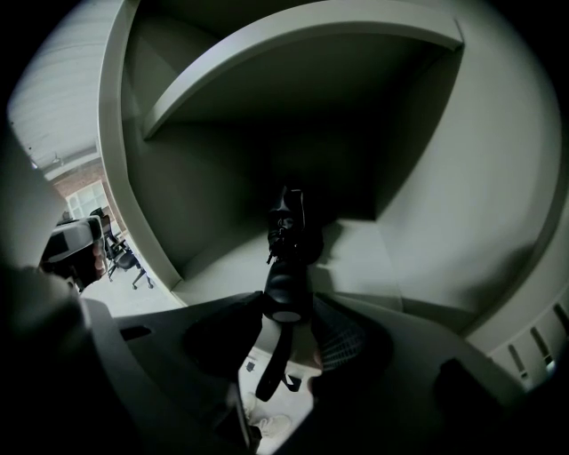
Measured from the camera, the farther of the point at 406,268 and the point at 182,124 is the point at 182,124.
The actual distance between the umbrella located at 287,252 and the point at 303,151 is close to 0.338 m.
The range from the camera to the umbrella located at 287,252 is 0.128 m.
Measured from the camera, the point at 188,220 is 0.184 m away.
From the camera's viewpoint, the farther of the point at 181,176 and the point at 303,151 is the point at 303,151.
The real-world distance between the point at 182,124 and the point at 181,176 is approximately 0.082 m.
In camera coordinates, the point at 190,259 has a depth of 0.189 m.
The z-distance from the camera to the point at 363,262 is 0.153 m.
